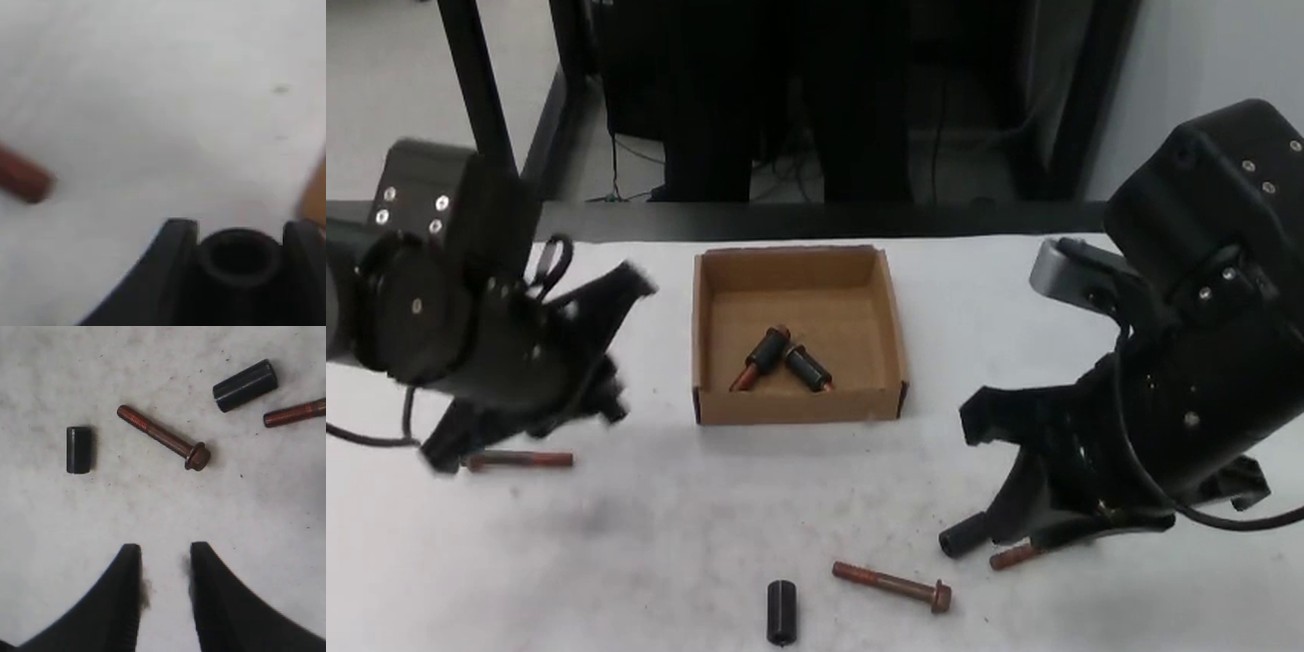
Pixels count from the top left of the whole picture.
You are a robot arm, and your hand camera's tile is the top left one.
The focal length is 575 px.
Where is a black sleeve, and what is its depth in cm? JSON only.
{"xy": [235, 321], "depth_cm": 10.3}
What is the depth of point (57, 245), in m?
0.171
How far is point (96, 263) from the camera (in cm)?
17.8
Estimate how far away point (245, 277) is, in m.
0.102
